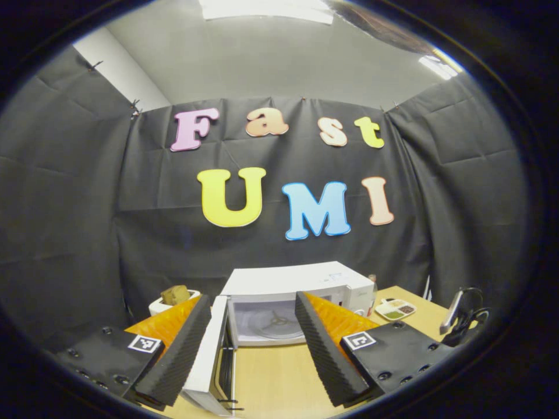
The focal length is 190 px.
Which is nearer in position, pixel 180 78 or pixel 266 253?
pixel 266 253

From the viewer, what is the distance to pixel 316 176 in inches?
38.88

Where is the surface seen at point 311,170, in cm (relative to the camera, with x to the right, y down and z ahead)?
(17.8, -23.8, 98.9)

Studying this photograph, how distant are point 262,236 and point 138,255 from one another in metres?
0.652

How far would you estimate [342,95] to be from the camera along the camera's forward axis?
6.451 ft

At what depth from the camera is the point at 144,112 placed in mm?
886

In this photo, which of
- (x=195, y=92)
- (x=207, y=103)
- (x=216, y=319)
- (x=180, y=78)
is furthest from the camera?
(x=195, y=92)

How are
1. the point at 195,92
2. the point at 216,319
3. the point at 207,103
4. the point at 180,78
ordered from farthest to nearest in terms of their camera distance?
the point at 195,92 → the point at 180,78 → the point at 207,103 → the point at 216,319

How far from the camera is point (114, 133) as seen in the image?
2.212ft

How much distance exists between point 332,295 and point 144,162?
114.3cm

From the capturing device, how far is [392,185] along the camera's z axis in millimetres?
1042

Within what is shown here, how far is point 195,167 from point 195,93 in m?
2.034

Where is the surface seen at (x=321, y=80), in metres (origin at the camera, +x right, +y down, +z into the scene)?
(0.631, -1.849, 1.778)

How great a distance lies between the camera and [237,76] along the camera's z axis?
1.753 metres

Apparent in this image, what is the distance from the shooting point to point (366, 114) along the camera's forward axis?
3.783 feet

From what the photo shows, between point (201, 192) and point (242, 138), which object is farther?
point (242, 138)

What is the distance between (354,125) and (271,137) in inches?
24.66

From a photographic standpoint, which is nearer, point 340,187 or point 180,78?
point 340,187

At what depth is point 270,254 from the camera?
87.4 cm

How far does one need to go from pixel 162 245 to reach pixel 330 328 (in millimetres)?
906

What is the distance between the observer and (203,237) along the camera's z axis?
815 millimetres

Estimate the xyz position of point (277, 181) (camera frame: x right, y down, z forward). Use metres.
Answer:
(-0.008, -0.161, 0.945)

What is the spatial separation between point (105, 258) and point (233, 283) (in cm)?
67.6
